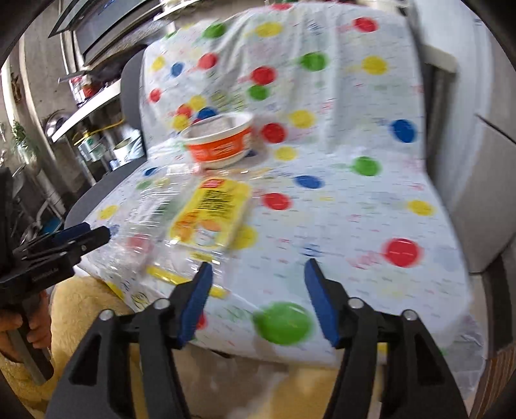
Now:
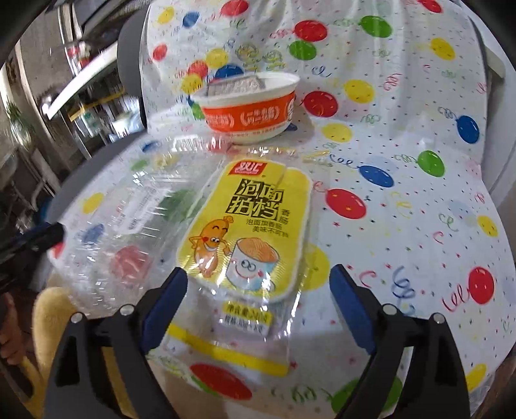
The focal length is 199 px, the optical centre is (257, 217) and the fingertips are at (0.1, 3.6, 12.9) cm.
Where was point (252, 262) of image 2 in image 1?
[207, 231]
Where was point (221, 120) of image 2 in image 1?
[199, 153]
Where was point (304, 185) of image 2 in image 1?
[246, 191]
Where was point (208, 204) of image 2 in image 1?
[187, 205]
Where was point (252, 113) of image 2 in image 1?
[219, 147]
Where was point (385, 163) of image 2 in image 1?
[320, 172]
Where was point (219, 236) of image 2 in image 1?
[190, 220]
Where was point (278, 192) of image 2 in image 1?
[229, 196]
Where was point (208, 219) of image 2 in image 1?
[186, 212]
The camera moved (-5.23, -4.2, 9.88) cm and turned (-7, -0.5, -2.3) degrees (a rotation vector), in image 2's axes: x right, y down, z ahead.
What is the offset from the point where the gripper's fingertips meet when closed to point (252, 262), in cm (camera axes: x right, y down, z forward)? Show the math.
Same point in image 1: (207, 231)
Lens distortion: small
Corrected for the turn = (207, 231) rotated by (7, 0.5, 2.3) degrees = (209, 205)
Disparity in y = 205 - 262 = -57 px
Pixels from centre = 205 - 217 = -12 px
Depth = (focal length · move down - pixels from centre · move ahead) / disparity = (199 · (-4.2) - (-12) · 9.88) / (-57) = (-835.8 - (-118.56)) / (-57) = -717.24 / (-57) = 12.6 cm
Right of the camera = (x - centre x) · depth / focal length = (252 - 257) · 12.6 / 199 = -0.3 cm
Down from the camera = (y - centre y) · depth / focal length = (262 - 217) · 12.6 / 199 = 2.8 cm
From the fingertips = (right, down, depth) - fingertips = (-0.3, 2.8, 12.6) - (0.1, 3.6, 12.9) = (-0.4, -0.8, -0.3) cm
If I closed now, would that point be between the fingertips? yes
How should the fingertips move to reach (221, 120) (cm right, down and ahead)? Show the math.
Same point in image 1: (199, 153)
Lens distortion: too large to triangulate
Depth ≈ 21.1 cm
Right of the camera ≈ -4.2 cm
Down from the camera ≈ -11.3 cm
From the fingertips = (right, down, depth) - fingertips = (-4.2, -11.3, 21.1) - (0.1, 3.6, 12.9) = (-4.3, -14.9, 8.2) cm
If I closed now, would that point be between the fingertips? no
